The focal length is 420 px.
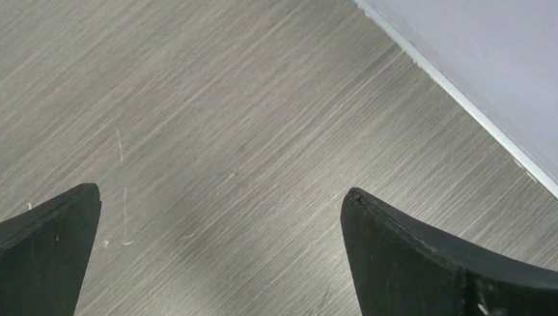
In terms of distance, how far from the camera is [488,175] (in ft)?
1.173

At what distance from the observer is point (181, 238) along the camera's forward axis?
13.04 inches

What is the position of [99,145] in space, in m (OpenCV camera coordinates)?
(-0.152, -0.010, 0.337)

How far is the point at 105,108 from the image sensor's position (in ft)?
1.122

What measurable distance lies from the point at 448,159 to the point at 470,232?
0.059m

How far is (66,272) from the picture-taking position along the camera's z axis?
11.4cm

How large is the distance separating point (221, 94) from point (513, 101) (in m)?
0.225

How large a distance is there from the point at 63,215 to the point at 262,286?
239 mm

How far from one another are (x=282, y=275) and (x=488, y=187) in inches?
7.03

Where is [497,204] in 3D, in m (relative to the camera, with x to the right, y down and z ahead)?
(0.171, 0.036, 0.354)

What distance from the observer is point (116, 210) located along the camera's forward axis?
0.330 metres

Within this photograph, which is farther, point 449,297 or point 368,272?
point 368,272

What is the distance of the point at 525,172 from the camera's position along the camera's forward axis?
36.1 cm

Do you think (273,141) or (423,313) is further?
(273,141)

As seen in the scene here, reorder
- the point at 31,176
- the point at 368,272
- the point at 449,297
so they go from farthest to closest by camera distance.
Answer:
the point at 31,176 → the point at 368,272 → the point at 449,297

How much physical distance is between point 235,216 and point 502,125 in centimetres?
22.9

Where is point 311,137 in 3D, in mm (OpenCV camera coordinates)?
(25, -17, 352)

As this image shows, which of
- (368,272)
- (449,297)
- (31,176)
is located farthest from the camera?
(31,176)

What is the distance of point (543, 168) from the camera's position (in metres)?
0.363

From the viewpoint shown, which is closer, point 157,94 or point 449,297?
point 449,297

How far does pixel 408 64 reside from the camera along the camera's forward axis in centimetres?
36.9

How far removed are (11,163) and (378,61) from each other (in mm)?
326

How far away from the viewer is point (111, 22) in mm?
354
